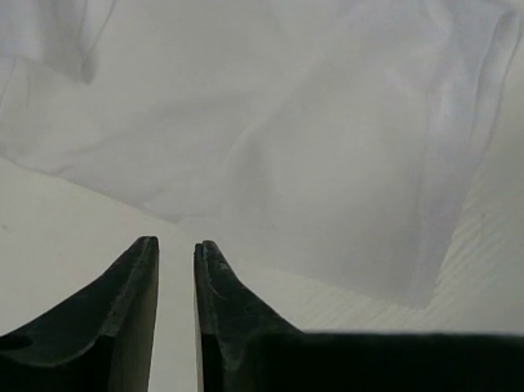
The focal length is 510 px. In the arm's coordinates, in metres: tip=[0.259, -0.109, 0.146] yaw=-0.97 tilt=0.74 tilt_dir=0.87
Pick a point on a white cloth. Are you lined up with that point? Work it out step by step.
White cloth: pixel (291, 99)
Spot straight below the gripper: (239, 182)
Offset right in the image ≈ 0.026 m
Offset up in the image ≈ 0.044 m
Image right, in the arm's axes = (cos(yaw), sin(yaw)) = (cos(-0.97), sin(-0.97)) = (0.565, -0.825)
Image up, in the arm's axes = (-sin(yaw), cos(yaw)) = (0.825, 0.565)
Move = offset right * image right + offset up * image up = 0.026 * (0.565, -0.825) + 0.044 * (0.825, 0.565) = (0.051, 0.003) m
Goal = tip + move = (0.259, -0.109) + (0.051, 0.003) = (0.310, -0.106) m
Length of the move = sqrt(0.051^2 + 0.003^2) = 0.051 m
Lined up (within 0.02 m)? 0.051 >= 0.02, so no
